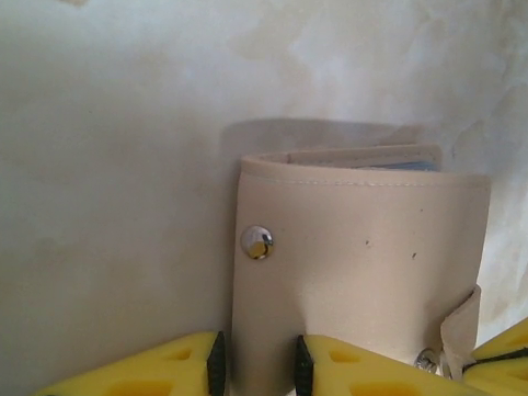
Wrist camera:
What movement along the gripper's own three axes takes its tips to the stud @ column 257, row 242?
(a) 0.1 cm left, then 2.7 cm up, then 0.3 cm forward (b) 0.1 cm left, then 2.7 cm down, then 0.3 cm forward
a
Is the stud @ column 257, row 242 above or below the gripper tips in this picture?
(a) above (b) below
a
